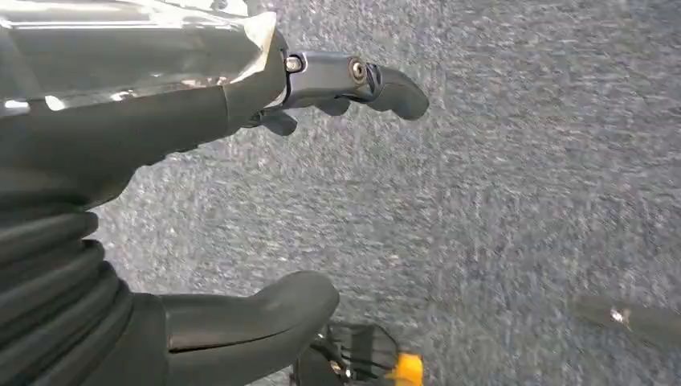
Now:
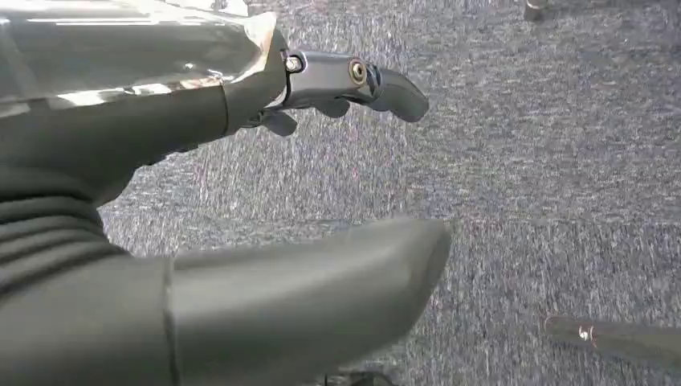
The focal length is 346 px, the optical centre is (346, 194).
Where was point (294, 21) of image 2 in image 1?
out of view
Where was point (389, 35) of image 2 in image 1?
out of view
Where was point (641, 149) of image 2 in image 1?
out of view
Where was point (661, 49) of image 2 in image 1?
out of view
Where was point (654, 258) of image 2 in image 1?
out of view
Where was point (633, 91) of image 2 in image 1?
out of view
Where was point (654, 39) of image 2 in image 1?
out of view
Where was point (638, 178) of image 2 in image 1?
out of view
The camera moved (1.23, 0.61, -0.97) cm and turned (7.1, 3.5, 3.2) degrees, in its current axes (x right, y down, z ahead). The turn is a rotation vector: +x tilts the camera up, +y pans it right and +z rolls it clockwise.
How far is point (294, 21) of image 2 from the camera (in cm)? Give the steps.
Same point in image 1: out of view, so can't triangulate
Estimated depth ≈ 62.2 cm
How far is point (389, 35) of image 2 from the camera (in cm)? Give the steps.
Same point in image 1: out of view, so can't triangulate
Estimated depth ≈ 59.4 cm
